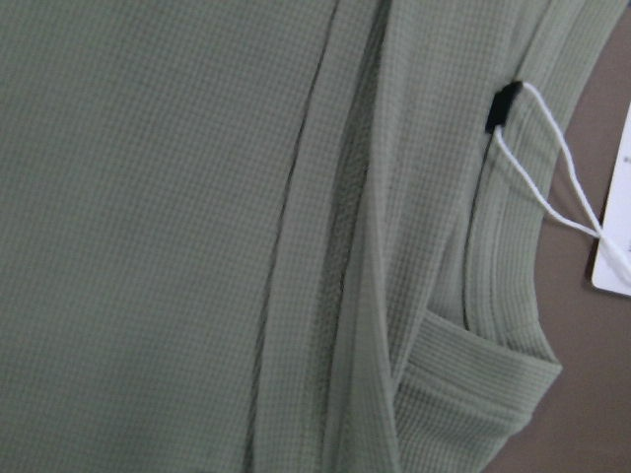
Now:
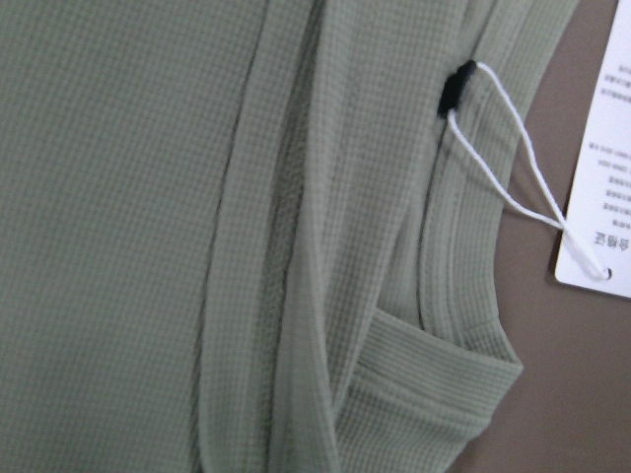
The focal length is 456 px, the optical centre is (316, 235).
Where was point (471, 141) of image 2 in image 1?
[515, 154]
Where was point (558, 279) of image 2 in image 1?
[594, 284]
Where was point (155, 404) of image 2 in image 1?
[220, 395]
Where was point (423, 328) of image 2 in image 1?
[468, 329]
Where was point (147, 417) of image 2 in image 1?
[212, 407]
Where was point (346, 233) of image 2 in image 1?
[399, 238]
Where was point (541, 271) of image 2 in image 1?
[578, 277]
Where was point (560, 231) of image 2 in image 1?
[596, 239]
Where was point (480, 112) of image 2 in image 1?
[523, 127]
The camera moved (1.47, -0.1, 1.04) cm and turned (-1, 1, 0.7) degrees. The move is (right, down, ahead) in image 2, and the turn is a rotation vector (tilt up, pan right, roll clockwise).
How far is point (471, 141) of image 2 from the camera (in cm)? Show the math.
Match in image 1: (515, 154)
Lens distortion: small
Corrected for the turn = (515, 154) rotated by (1, -1, -0.7) degrees = (505, 144)
Shift in x = 505 − 471 = 34 px
Pixels from centre = 505 − 316 = 189 px
Depth = (focal length × move right − pixels from centre × move ahead) ÷ shift = (456 × 1.47 − 189 × 1.04) ÷ 34 = (670.32 − 196.56) ÷ 34 = 473.76 ÷ 34 = 13.9 cm
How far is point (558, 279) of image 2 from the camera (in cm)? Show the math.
Match in image 1: (594, 284)
Lens distortion: small
Corrected for the turn = (594, 284) rotated by (1, -1, -0.7) degrees = (583, 272)
Shift in x = 583 − 558 = 25 px
Pixels from centre = 583 − 316 = 267 px
Depth = (focal length × move right − pixels from centre × move ahead) ÷ shift = (456 × 1.47 − 267 × 1.04) ÷ 25 = (670.32 − 277.68) ÷ 25 = 392.64 ÷ 25 = 15.7 cm
